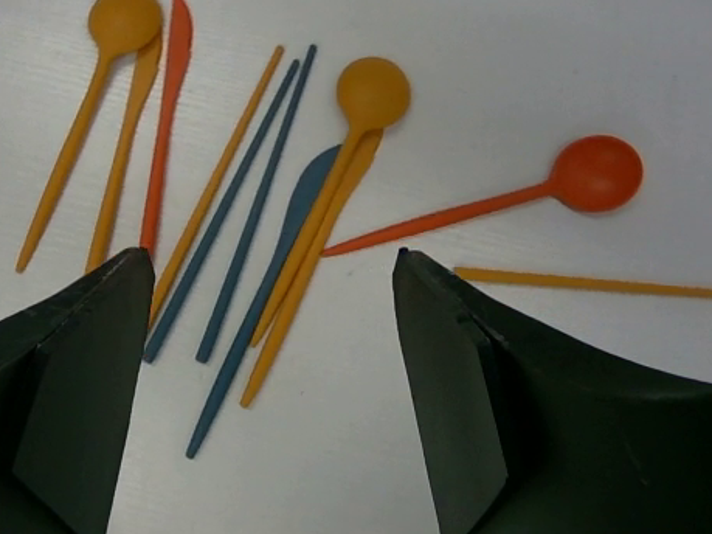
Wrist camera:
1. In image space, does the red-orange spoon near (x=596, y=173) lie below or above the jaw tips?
The red-orange spoon near (x=596, y=173) appears above the jaw tips in the image.
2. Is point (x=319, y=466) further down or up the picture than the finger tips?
In the picture, point (x=319, y=466) appears further down.
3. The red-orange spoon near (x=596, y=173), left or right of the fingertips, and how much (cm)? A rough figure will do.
For the red-orange spoon near (x=596, y=173): 17 cm right.
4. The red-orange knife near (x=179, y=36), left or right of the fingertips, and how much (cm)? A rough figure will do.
For the red-orange knife near (x=179, y=36): 5 cm left.
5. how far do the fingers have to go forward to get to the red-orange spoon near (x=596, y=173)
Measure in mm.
132 mm from the fingertips.
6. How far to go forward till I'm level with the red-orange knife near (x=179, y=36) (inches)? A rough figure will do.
Still 8 in.
